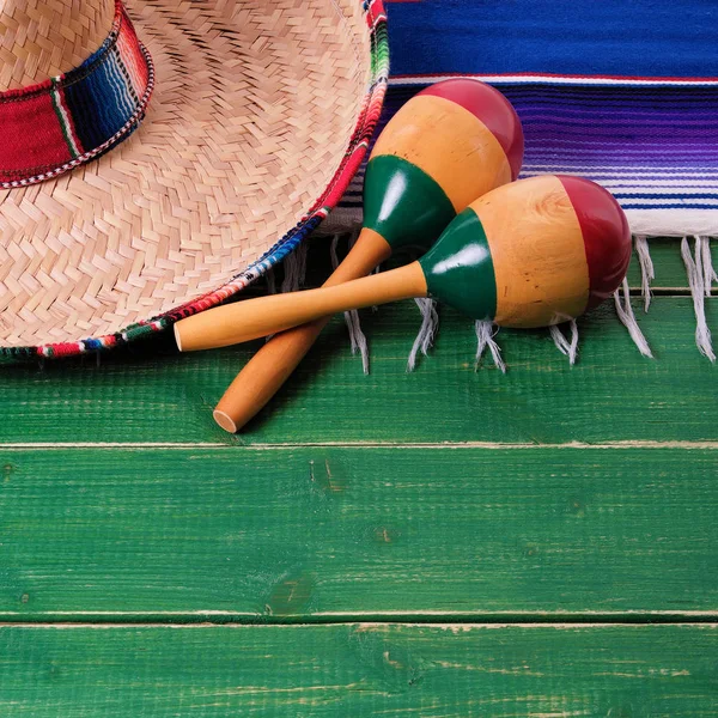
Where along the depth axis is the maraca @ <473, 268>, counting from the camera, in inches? approximately 30.0 in
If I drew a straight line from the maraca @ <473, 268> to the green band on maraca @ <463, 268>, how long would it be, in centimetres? approximately 0.5 cm
